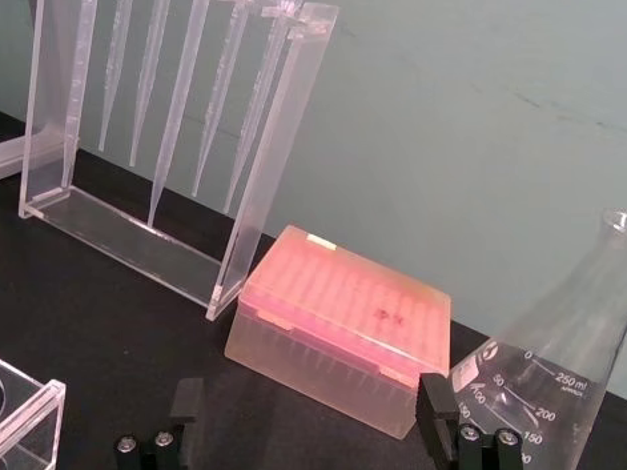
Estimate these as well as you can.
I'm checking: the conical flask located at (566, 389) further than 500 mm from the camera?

no

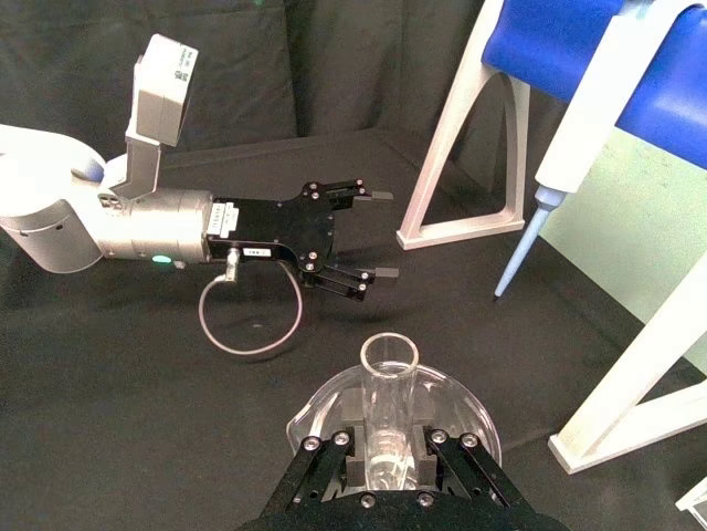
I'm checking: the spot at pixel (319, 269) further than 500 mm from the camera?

no

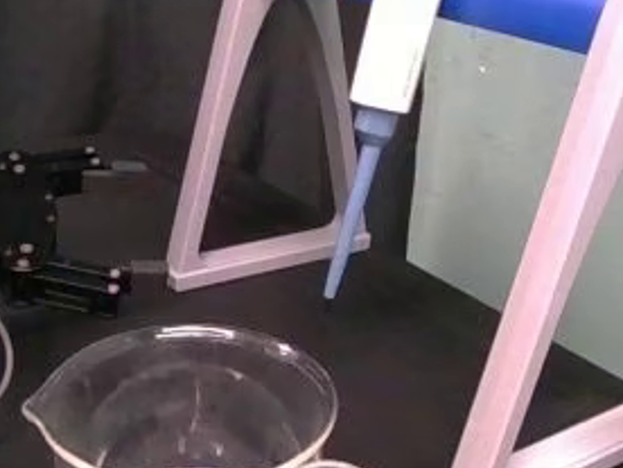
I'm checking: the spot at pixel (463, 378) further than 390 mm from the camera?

yes

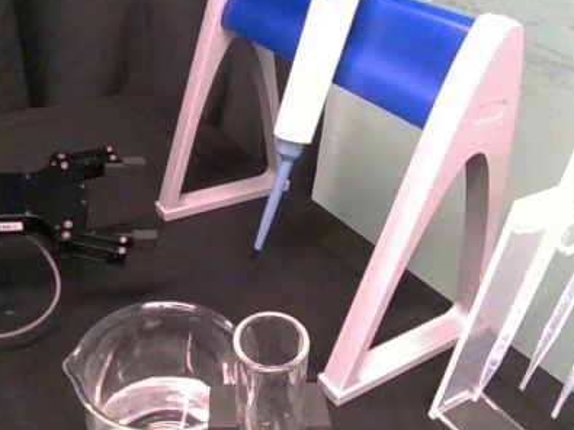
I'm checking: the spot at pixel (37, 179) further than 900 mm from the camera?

no

